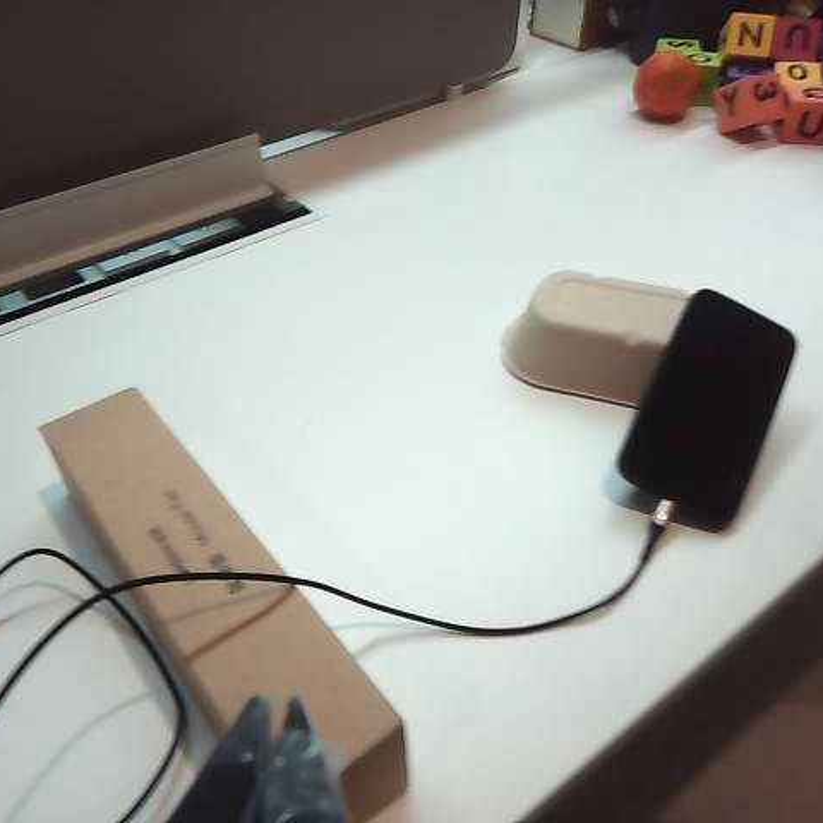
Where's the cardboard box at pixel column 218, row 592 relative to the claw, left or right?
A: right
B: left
B
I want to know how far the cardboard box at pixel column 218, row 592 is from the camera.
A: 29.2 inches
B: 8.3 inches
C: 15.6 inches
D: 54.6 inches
C
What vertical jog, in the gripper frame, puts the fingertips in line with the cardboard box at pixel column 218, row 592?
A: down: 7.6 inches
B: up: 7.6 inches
A
